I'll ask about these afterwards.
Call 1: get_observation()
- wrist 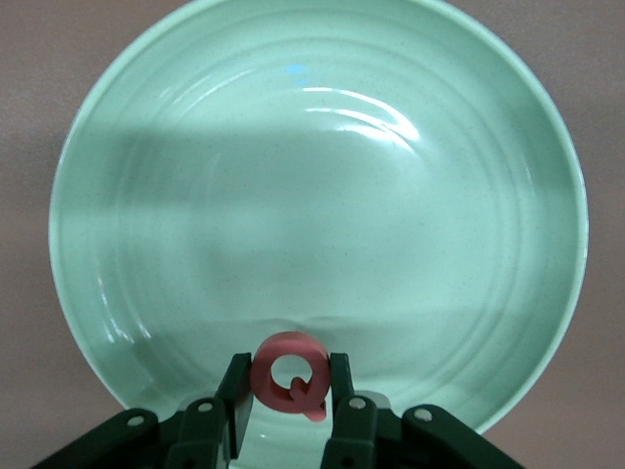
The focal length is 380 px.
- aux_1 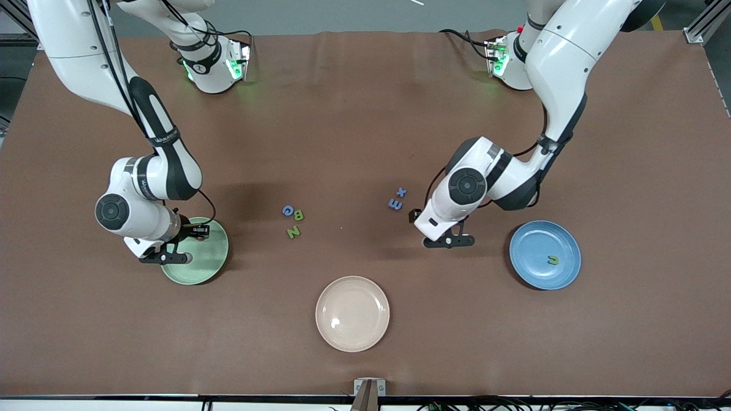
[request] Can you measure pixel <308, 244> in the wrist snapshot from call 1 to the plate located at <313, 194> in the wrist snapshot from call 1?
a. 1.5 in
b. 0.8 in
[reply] b.
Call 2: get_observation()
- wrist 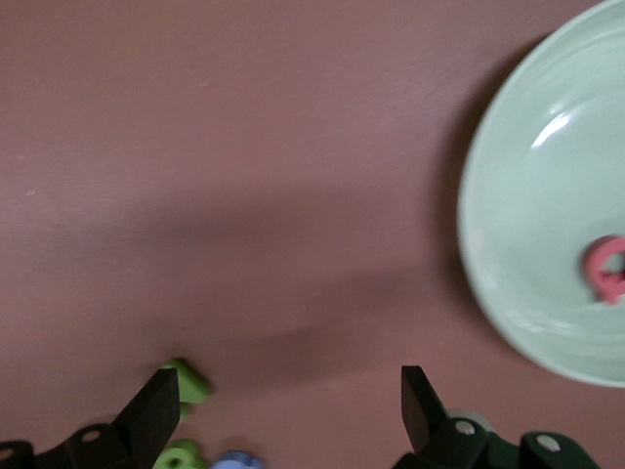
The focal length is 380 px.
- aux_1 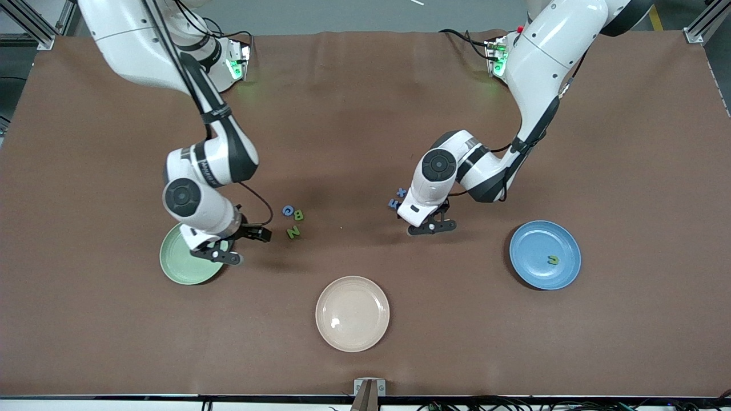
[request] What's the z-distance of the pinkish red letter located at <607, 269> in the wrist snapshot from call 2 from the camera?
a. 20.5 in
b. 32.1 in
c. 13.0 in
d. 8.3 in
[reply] d.
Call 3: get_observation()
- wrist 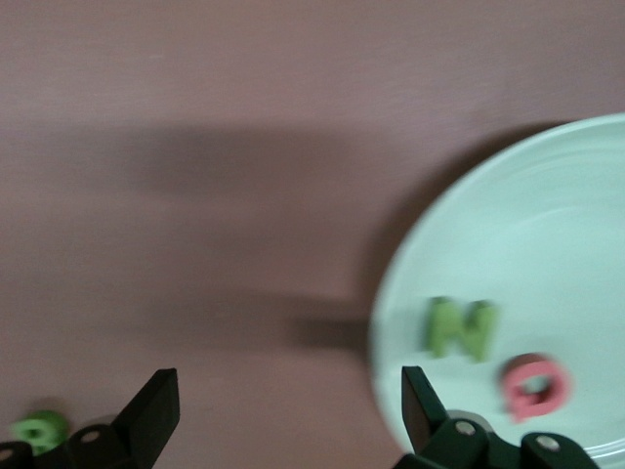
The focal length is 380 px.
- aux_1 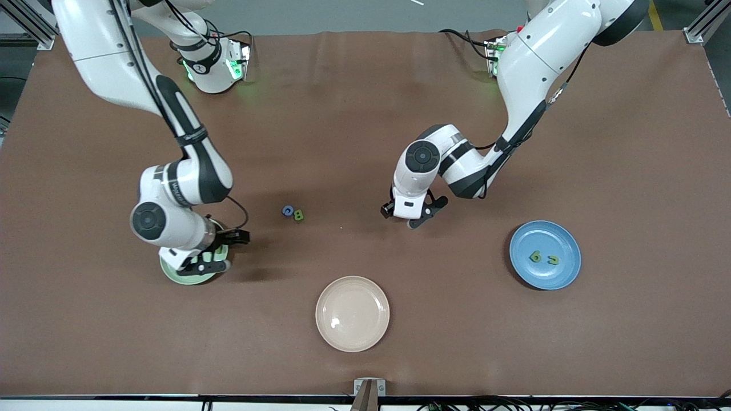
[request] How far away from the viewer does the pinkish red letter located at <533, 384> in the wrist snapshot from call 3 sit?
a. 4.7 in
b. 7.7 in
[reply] b.
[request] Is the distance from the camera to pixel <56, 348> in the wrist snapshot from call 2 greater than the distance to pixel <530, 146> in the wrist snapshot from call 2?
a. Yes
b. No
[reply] a.
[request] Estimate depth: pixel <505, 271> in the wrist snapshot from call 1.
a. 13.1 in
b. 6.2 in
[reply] b.
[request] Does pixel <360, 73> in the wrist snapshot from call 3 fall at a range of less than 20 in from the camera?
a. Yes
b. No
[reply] a.
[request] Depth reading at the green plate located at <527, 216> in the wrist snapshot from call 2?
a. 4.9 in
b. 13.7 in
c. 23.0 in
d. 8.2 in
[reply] d.
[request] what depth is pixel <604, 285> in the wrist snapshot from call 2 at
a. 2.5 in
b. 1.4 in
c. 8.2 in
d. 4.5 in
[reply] c.
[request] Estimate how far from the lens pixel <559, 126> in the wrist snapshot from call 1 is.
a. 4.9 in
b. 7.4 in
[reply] a.
